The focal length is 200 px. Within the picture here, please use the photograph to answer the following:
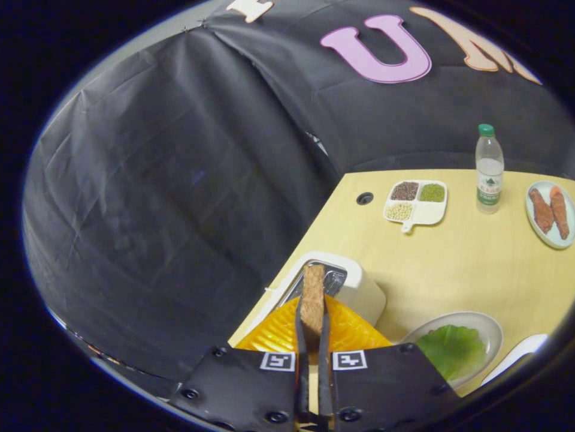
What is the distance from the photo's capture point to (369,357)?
5.5cm

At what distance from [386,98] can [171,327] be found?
1.220 metres

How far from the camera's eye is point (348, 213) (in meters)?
0.554

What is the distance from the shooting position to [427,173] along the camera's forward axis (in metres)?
0.466

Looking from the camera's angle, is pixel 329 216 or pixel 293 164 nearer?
pixel 329 216

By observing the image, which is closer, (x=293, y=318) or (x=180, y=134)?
(x=293, y=318)

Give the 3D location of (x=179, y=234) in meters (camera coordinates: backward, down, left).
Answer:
(-0.606, 0.067, 0.375)

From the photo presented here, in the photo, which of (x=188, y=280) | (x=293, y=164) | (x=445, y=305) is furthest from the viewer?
(x=293, y=164)

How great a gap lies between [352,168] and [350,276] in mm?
655

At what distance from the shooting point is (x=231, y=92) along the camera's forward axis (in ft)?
1.916

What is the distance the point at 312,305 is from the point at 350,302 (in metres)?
0.118

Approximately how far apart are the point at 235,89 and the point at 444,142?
770 millimetres

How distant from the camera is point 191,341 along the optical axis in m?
0.625

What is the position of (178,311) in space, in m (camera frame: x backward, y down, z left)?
(-0.602, 0.418, 0.449)

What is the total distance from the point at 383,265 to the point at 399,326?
155 mm

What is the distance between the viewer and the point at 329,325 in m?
0.094

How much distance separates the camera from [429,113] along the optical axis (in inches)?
15.07

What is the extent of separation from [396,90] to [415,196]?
362 millimetres

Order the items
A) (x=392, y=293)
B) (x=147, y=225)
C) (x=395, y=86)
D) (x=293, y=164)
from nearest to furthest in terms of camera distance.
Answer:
(x=392, y=293) < (x=395, y=86) < (x=147, y=225) < (x=293, y=164)

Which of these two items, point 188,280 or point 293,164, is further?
point 293,164

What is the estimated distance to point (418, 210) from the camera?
0.384m

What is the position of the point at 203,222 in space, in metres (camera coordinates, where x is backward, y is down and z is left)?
(-0.654, 0.025, 0.298)

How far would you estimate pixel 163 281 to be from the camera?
1.880ft
